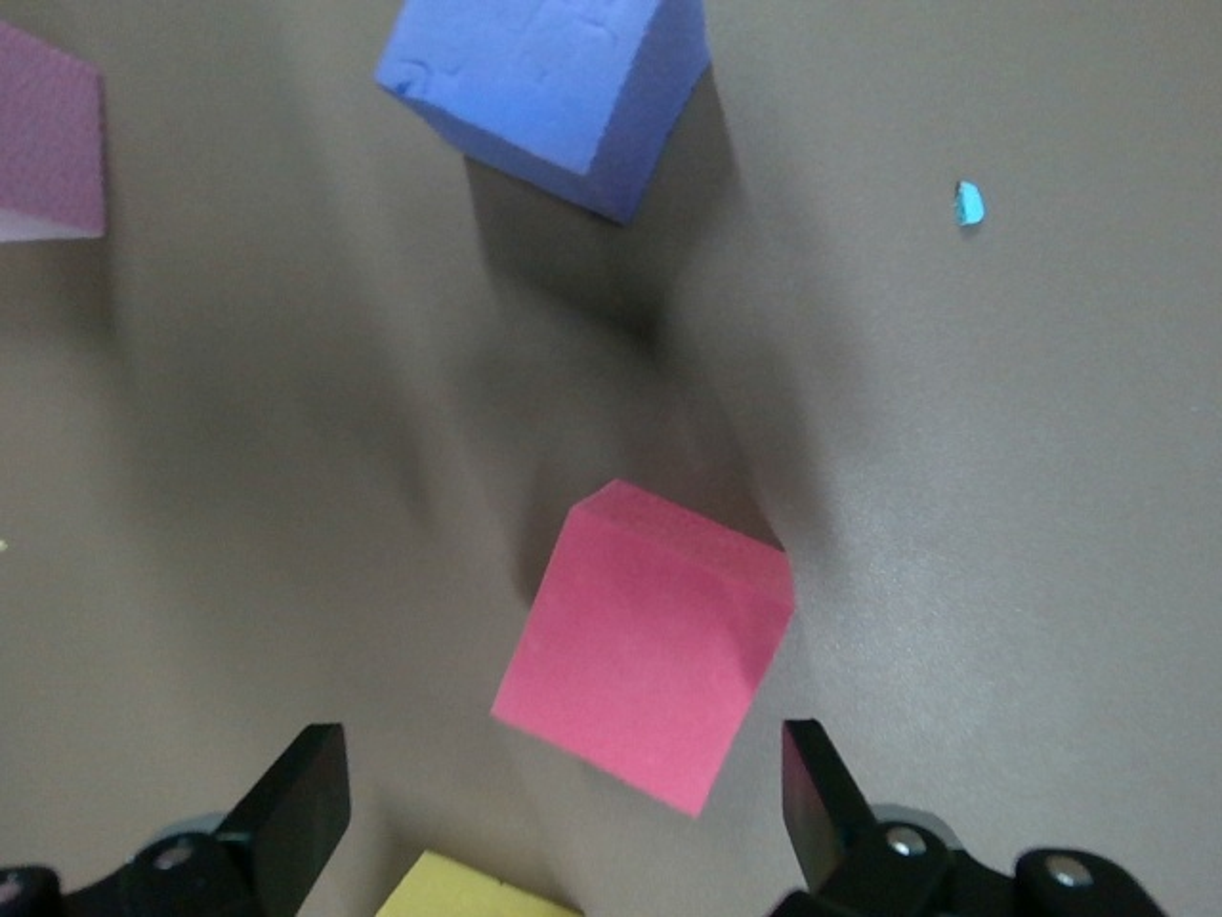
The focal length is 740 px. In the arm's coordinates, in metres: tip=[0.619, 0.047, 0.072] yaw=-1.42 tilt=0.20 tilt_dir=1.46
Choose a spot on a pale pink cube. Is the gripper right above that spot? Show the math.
Pale pink cube: at (52, 199)
Going straight down, the gripper lands at: (586, 696)
Gap right in the picture ≈ -0.192 m
Gap up in the picture ≈ 0.147 m
Picture right, in the arm's axes = (cos(yaw), sin(yaw)) = (cos(-1.42), sin(-1.42)) = (0.150, -0.989)
Picture up, in the arm's axes = (-sin(yaw), cos(yaw)) = (0.989, 0.150)
Move = gap right × picture right + gap up × picture up = -0.192 × (0.150, -0.989) + 0.147 × (0.989, 0.150) = (0.117, 0.212) m
Goal = tip + move = (0.619, 0.047) + (0.117, 0.212) = (0.736, 0.259) m
Length of the move = √(0.117² + 0.212²) = 0.242 m
Lined up (within 0.02 m)? 0.242 ≥ 0.02, so no
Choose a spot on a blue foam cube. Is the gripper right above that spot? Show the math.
Blue foam cube: at (562, 94)
Going straight down, the gripper lands at: (586, 696)
Gap right in the picture ≈ -0.003 m
Gap up in the picture ≈ 0.146 m
Picture right, in the arm's axes = (cos(yaw), sin(yaw)) = (cos(-1.42), sin(-1.42)) = (0.150, -0.989)
Picture up, in the arm's axes = (-sin(yaw), cos(yaw)) = (0.989, 0.150)
Move = gap right × picture right + gap up × picture up = -0.003 × (0.150, -0.989) + 0.146 × (0.989, 0.150) = (0.144, 0.025) m
Goal = tip + move = (0.619, 0.047) + (0.144, 0.025) = (0.763, 0.072) m
Length of the move = √(0.144² + 0.025²) = 0.146 m
Lined up (within 0.02 m)? 0.146 ≥ 0.02, so no
